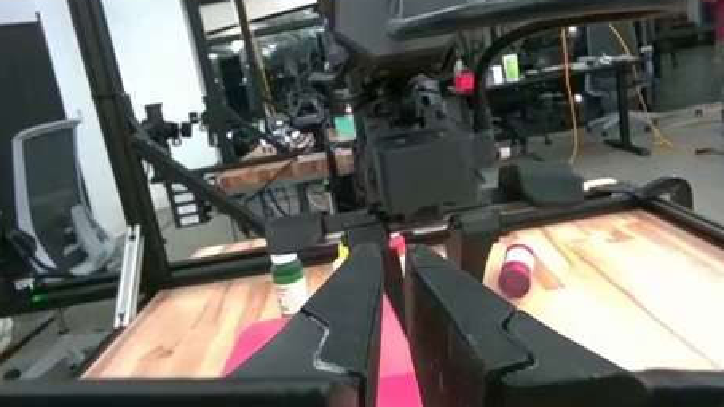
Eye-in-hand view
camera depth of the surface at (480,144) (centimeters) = 25.4
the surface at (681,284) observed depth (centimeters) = 52.8
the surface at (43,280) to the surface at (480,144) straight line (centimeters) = 82.7
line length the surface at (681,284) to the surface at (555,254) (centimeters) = 15.3
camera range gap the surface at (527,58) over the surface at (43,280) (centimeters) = 382.0
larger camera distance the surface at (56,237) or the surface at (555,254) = surface at (56,237)
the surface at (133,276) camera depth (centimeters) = 73.5
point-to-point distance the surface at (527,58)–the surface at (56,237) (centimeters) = 404.1
